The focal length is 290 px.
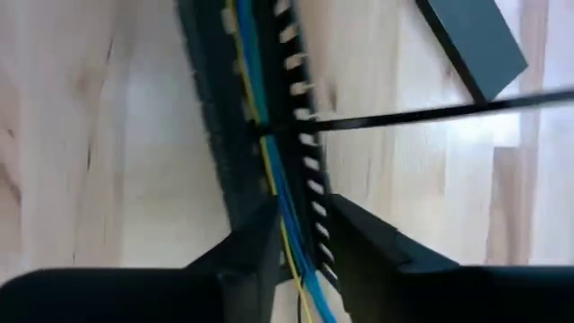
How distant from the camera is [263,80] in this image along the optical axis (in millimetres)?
170

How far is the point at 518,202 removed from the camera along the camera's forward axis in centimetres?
24.0

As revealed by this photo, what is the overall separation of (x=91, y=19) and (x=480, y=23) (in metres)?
0.259

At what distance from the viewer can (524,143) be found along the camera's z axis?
237 millimetres

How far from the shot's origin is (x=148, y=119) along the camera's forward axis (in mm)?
172

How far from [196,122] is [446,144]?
0.594 feet

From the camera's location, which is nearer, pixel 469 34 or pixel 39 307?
pixel 39 307

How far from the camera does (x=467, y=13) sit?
0.211 m

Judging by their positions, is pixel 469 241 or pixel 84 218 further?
pixel 469 241

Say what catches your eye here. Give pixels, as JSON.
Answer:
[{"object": "thin black tie", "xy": [430, 113]}]

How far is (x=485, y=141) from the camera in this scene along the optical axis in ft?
0.747

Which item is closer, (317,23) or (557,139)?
(317,23)

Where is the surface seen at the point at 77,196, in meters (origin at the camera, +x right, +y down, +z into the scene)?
(-0.120, 0.019, 0.166)

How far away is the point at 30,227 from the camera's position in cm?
16.2

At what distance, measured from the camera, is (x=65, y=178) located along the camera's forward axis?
0.164 m

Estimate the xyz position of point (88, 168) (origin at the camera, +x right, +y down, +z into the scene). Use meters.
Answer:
(-0.114, 0.003, 0.166)

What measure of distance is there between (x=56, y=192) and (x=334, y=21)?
0.199m

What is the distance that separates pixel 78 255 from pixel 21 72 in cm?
10.6
